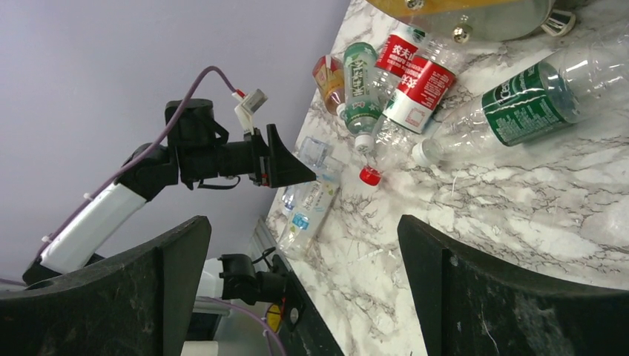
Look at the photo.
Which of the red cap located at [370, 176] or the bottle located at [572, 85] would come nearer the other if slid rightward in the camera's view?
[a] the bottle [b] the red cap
[b] the red cap
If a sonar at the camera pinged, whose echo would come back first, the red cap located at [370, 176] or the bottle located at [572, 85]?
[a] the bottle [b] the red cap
[a] the bottle
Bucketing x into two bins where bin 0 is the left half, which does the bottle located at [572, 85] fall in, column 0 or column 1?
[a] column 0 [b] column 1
[b] column 1
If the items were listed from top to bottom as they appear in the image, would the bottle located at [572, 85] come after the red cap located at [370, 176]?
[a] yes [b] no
[b] no
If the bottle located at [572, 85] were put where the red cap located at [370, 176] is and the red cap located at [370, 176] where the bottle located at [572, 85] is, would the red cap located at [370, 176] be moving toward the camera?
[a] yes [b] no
[a] yes
